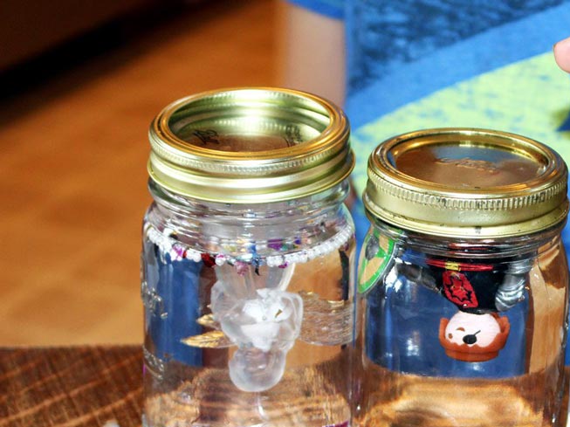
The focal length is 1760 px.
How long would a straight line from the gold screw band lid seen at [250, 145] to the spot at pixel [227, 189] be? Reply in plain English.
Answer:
41 millimetres
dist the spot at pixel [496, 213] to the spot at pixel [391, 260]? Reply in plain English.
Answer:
~47 millimetres
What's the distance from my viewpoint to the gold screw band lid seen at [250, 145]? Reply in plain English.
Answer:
Around 637 millimetres.
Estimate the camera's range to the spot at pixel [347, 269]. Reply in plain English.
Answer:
About 647 millimetres from the camera.
